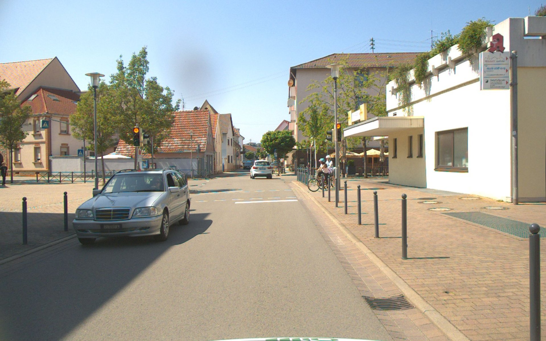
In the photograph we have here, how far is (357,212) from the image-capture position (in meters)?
12.9

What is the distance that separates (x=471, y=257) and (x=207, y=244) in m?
4.62

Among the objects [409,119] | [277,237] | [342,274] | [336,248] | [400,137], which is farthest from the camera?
[400,137]

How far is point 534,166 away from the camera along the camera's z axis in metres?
13.9

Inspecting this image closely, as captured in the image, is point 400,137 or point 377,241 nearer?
point 377,241

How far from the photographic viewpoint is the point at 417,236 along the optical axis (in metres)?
8.92

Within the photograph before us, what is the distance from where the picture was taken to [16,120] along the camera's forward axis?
39.3 meters

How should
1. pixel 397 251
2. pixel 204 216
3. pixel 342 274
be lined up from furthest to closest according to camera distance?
pixel 204 216 → pixel 397 251 → pixel 342 274

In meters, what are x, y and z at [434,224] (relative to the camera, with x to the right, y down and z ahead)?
(3.50, 1.21, 10.25)

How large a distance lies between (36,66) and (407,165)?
59054 millimetres

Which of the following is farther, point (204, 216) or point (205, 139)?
point (205, 139)

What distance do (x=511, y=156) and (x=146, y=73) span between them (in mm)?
20011

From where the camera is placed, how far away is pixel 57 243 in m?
9.31

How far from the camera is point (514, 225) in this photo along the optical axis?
31.5 feet

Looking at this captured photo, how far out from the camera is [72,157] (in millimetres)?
52402

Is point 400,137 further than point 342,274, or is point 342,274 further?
point 400,137

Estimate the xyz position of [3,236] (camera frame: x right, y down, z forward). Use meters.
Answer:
(-5.96, 1.42, 9.98)

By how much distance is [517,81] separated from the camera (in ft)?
43.8

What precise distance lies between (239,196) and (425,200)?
8359 millimetres

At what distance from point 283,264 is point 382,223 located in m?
4.36

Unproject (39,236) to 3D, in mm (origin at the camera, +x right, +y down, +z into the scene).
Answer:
(-5208, 1435, 10048)

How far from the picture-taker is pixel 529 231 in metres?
8.90

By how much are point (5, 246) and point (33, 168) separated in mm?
52909
